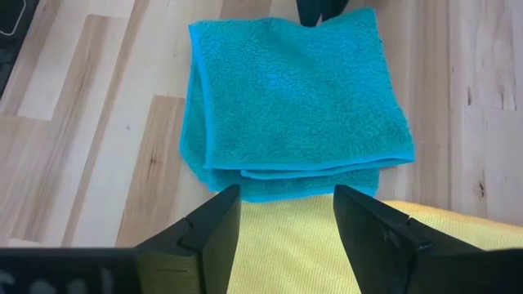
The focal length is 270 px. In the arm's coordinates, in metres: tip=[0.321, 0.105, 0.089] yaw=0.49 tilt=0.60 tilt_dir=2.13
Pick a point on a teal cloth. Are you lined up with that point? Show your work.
Teal cloth: pixel (295, 122)
Where the gripper would land, going straight down: (282, 203)
Gap right in the image ≈ 0.010 m
Gap up in the image ≈ 0.059 m
Image right, in the arm's axes = (cos(yaw), sin(yaw)) = (cos(0.49), sin(0.49)) = (0.882, 0.471)
Image up, in the arm's axes = (-sin(yaw), cos(yaw)) = (-0.471, 0.882)
Move = gap right × image right + gap up × image up = 0.010 × (0.882, 0.471) + 0.059 × (-0.471, 0.882) = (-0.019, 0.057) m
Goal = tip + move = (0.321, 0.105) + (-0.019, 0.057) = (0.302, 0.162) m
Length of the move = √((-0.019)² + 0.057²) = 0.060 m
Lined up (within 0.02 m)? 0.060 ≥ 0.02, so no
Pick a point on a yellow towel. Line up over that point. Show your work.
Yellow towel: pixel (291, 260)
Where the gripper would land, going straight down: (282, 203)
Gap right in the image ≈ 0.006 m
Gap up in the image ≈ -0.042 m
Image right, in the arm's axes = (cos(yaw), sin(yaw)) = (cos(0.49), sin(0.49)) = (0.882, 0.471)
Image up, in the arm's axes = (-sin(yaw), cos(yaw)) = (-0.471, 0.882)
Move = gap right × image right + gap up × image up = 0.006 × (0.882, 0.471) + (-0.042) × (-0.471, 0.882) = (0.025, -0.034) m
Goal = tip + move = (0.321, 0.105) + (0.025, -0.034) = (0.346, 0.071) m
Length of the move = √(0.025² + (-0.034)²) = 0.042 m
Lined up before the move (within 0.02 m)? 0.042 ≥ 0.02, so no
